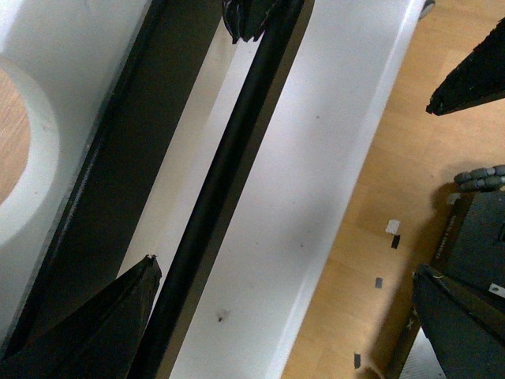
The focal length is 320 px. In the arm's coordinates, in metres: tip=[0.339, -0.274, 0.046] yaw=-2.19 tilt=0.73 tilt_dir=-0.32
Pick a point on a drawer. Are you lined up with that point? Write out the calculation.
Drawer: pixel (307, 197)
Going straight down, the gripper lands at: (310, 254)
Offset right in the image ~ -0.002 m
Offset up in the image ~ 0.043 m
Image right, in the arm's axes = (cos(yaw), sin(yaw)) = (cos(-2.19), sin(-2.19)) = (-0.580, -0.814)
Image up, in the arm's axes = (-sin(yaw), cos(yaw)) = (0.814, -0.580)
Move = offset right * image right + offset up * image up = -0.002 * (-0.580, -0.814) + 0.043 * (0.814, -0.580) = (0.036, -0.023) m
Goal = tip + move = (0.339, -0.274) + (0.036, -0.023) = (0.375, -0.297) m
Length of the move = sqrt(0.036**2 + (-0.023)**2) = 0.043 m
Lined up (within 0.02 m)? 0.043 >= 0.02, so no
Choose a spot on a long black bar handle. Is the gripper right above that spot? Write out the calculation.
Long black bar handle: pixel (211, 197)
Going straight down, the gripper lands at: (310, 254)
Offset right in the image ~ -0.016 m
Offset up in the image ~ 0.017 m
Image right, in the arm's axes = (cos(yaw), sin(yaw)) = (cos(-2.19), sin(-2.19)) = (-0.580, -0.814)
Image up, in the arm's axes = (-sin(yaw), cos(yaw)) = (0.814, -0.580)
Move = offset right * image right + offset up * image up = -0.016 * (-0.580, -0.814) + 0.017 * (0.814, -0.580) = (0.023, 0.003) m
Goal = tip + move = (0.339, -0.274) + (0.023, 0.003) = (0.362, -0.271) m
Length of the move = sqrt(0.023**2 + 0.003**2) = 0.023 m
Lined up (within 0.02 m)? 0.023 >= 0.02, so no
